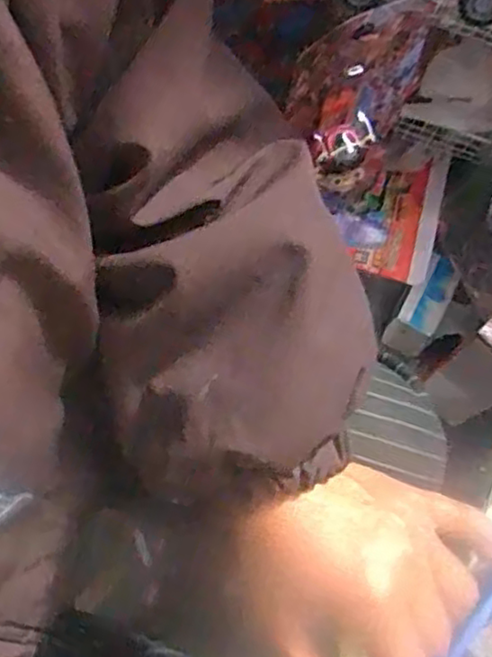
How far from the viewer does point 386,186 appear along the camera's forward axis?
796 mm

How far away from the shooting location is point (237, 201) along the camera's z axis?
11.28 inches

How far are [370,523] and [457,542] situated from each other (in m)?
0.055

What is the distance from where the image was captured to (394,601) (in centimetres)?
28.8

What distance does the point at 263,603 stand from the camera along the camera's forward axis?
301 millimetres

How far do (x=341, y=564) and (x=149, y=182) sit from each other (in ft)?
0.587

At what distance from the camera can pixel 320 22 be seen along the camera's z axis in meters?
0.502

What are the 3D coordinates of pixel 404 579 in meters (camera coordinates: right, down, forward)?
(0.065, 0.102, 0.290)

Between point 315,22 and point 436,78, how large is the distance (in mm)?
209

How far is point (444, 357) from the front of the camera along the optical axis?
0.838 metres

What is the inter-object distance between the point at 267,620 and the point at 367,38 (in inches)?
16.75

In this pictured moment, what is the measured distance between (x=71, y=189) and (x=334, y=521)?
181 mm

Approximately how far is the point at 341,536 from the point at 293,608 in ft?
0.123

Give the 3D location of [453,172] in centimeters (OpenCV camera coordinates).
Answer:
(23.2, -17.8, 74.2)

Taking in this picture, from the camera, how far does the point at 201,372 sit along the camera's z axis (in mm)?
293

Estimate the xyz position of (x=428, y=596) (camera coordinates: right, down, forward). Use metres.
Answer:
(0.078, 0.114, 0.304)

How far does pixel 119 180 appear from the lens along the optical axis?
0.258 m

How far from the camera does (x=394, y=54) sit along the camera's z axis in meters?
0.555
